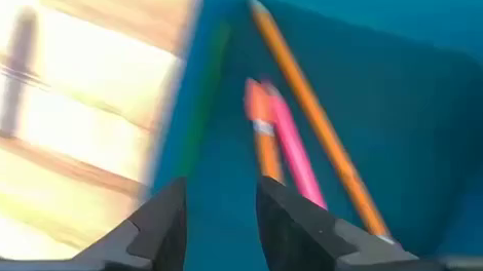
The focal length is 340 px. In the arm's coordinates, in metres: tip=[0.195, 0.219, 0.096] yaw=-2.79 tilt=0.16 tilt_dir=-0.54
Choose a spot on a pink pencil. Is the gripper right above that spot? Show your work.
Pink pencil: pixel (295, 153)
Going straight down, the gripper lands at: (227, 124)
Error right in the image: about 0.043 m
Error up in the image: about -0.017 m
Image right, in the arm's axes = (cos(yaw), sin(yaw)) = (cos(-2.79), sin(-2.79)) = (-0.939, -0.344)
Image up, in the arm's axes = (-sin(yaw), cos(yaw)) = (0.344, -0.939)
Move = error right * image right + error up * image up = 0.043 * (-0.939, -0.344) + (-0.017) * (0.344, -0.939) = (-0.046, 0.001) m
Target = tip + move = (0.195, 0.219) + (-0.046, 0.001) = (0.149, 0.220) m
Length of the move = sqrt((-0.046)^2 + 0.001^2) = 0.046 m
Lined up (within 0.02 m)? 0.046 >= 0.02, so no
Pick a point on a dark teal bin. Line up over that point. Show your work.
Dark teal bin: pixel (400, 38)
Going straight down, the gripper lands at: (227, 124)
Error right in the image: about 0.100 m
Error up in the image: about 0.053 m
Image right, in the arm's axes = (cos(yaw), sin(yaw)) = (cos(-2.79), sin(-2.79)) = (-0.939, -0.344)
Image up, in the arm's axes = (-sin(yaw), cos(yaw)) = (0.344, -0.939)
Move = error right * image right + error up * image up = 0.100 * (-0.939, -0.344) + 0.053 * (0.344, -0.939) = (-0.076, -0.084) m
Target = tip + move = (0.195, 0.219) + (-0.076, -0.084) = (0.119, 0.135) m
Length of the move = sqrt((-0.076)^2 + (-0.084)^2) = 0.113 m
Lined up before moving (within 0.02 m)? 0.113 >= 0.02, so no
